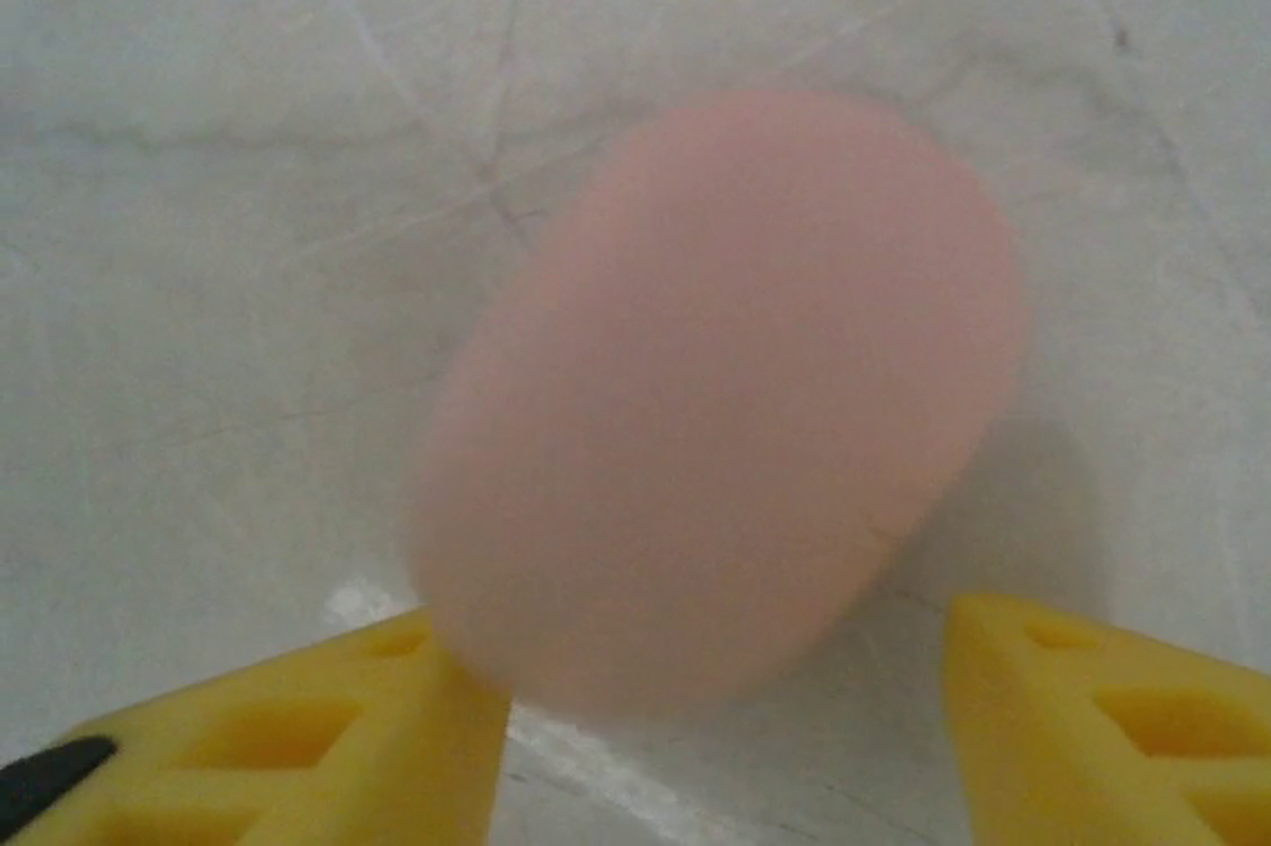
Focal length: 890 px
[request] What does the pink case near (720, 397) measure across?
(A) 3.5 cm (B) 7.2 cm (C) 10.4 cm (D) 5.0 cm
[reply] (B)
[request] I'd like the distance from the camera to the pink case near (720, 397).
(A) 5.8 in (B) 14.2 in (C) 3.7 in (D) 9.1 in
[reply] (C)
